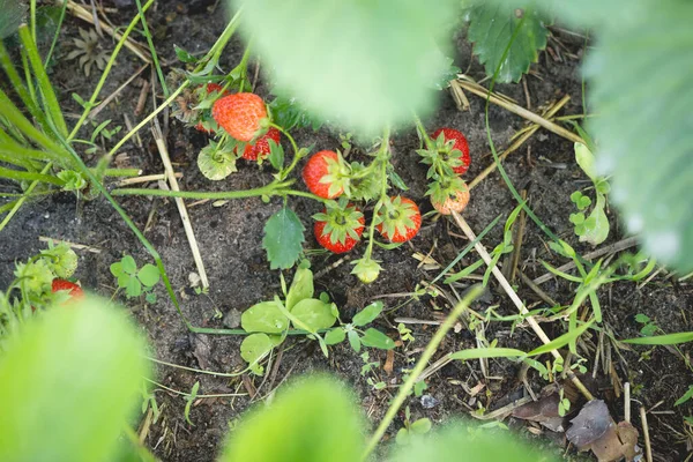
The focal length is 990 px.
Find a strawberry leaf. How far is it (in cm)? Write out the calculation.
Location: (283, 239)
Endpoints: (280, 268), (285, 207)
Apparent span = √((285 − 280)² + (268 − 207)²) = 61 px
True span ≈ 3.4 cm
Depth = focal length × true span ÷ apparent span = 990 × 3.4 ÷ 61 = 55.2 cm
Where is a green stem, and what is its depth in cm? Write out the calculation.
Location: (205, 193)
Endpoints: (112, 193), (283, 193)
Apparent span = 283 − 112 = 171 px
True span ≈ 9.4 cm
Depth = focal length × true span ÷ apparent span = 990 × 9.4 ÷ 171 = 54.4 cm
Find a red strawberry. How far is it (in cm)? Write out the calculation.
Location: (239, 114)
Endpoints: (211, 110), (265, 118)
Apparent span = √((265 − 211)² + (118 − 110)²) = 55 px
True span ≈ 2.9 cm
Depth = focal length × true span ÷ apparent span = 990 × 2.9 ÷ 55 = 52.2 cm
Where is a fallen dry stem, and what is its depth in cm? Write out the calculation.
Location: (518, 302)
Endpoints: (453, 211), (589, 399)
Apparent span = √((589 − 453)² + (399 − 211)²) = 232 px
True span ≈ 13.7 cm
Depth = focal length × true span ÷ apparent span = 990 × 13.7 ÷ 232 = 58.5 cm
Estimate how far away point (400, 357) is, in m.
0.577
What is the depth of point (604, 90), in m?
0.413
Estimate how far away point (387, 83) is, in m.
0.391
